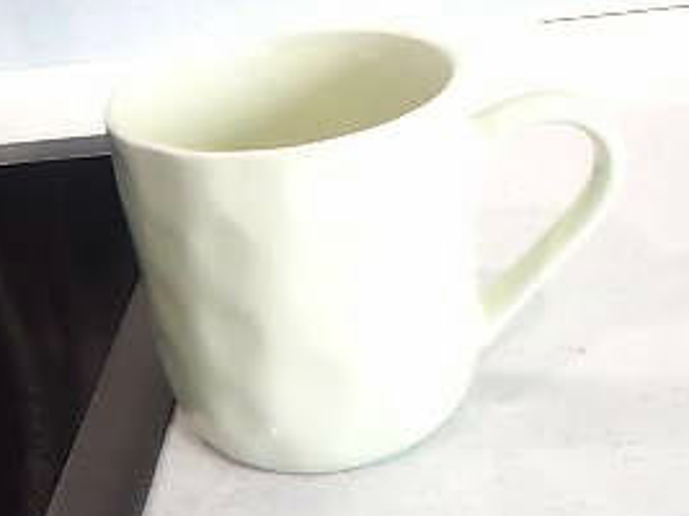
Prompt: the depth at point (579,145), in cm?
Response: 46.0

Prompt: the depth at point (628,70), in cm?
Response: 52.5

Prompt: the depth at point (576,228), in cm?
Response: 30.6

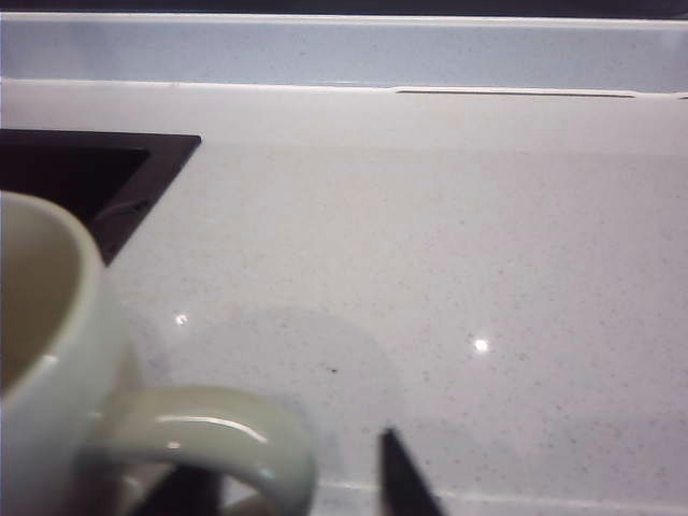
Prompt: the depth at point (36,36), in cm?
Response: 41.7

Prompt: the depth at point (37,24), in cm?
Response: 41.1

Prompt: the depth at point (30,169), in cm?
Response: 31.8

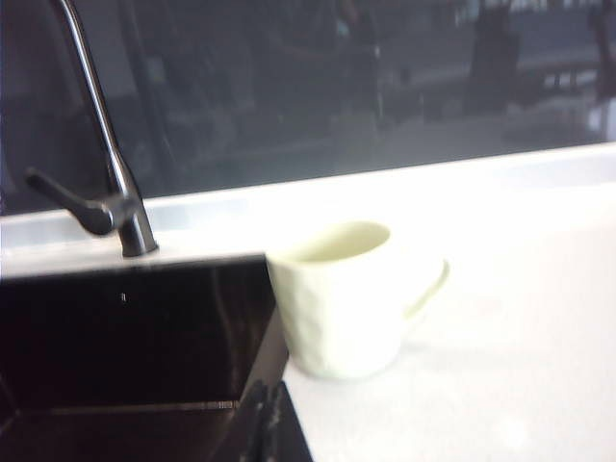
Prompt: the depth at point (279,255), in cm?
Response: 30.6

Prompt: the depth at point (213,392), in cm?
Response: 55.8

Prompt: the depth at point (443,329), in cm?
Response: 33.6

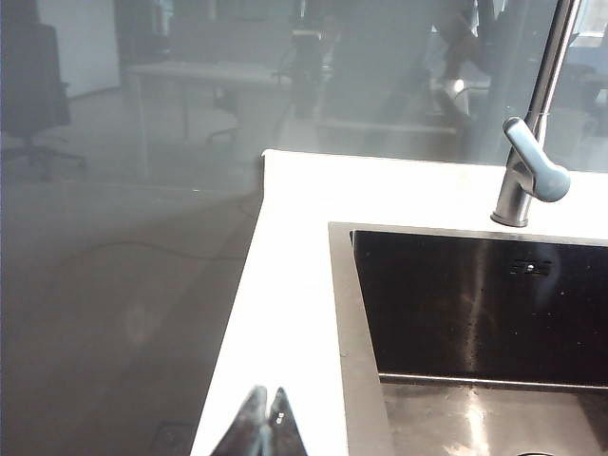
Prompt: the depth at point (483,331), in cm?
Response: 53.9

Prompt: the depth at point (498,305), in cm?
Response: 52.7

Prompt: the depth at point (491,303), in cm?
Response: 52.6

